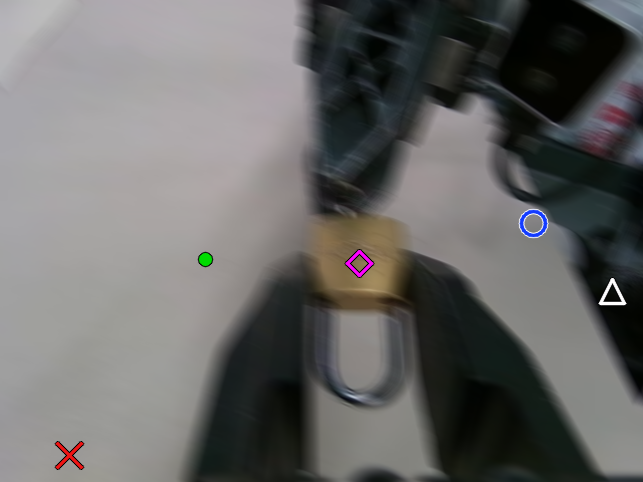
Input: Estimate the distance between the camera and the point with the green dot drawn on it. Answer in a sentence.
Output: The point with the green dot drawn on it sits about 8.5 in away.
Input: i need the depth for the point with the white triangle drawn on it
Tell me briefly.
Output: It's about 11.9 in away.
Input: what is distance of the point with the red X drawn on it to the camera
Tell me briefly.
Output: Around 6.1 in.
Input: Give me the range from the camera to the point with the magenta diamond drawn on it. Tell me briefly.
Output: 3.6 in from the camera.
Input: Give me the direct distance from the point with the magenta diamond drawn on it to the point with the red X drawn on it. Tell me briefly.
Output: Just about 5.8 in.
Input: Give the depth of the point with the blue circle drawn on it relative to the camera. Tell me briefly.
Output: It's 10.4 in away.
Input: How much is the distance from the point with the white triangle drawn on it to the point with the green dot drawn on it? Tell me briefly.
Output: Around 11.9 in.
